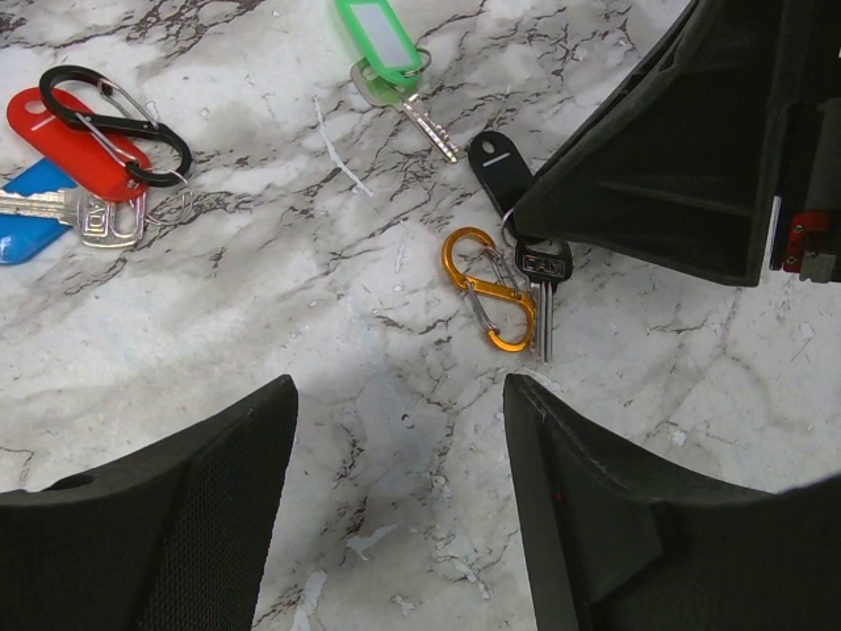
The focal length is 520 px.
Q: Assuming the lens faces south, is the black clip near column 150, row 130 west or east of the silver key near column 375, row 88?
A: east
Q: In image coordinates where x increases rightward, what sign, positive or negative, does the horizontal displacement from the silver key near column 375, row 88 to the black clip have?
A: negative
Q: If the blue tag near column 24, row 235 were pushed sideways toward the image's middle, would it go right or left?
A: right
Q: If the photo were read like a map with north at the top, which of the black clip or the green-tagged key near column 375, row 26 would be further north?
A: the green-tagged key
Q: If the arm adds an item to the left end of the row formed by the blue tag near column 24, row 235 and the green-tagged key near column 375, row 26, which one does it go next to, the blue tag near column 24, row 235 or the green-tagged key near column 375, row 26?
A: the blue tag
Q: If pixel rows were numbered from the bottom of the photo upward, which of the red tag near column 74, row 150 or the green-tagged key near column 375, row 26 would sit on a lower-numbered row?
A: the red tag
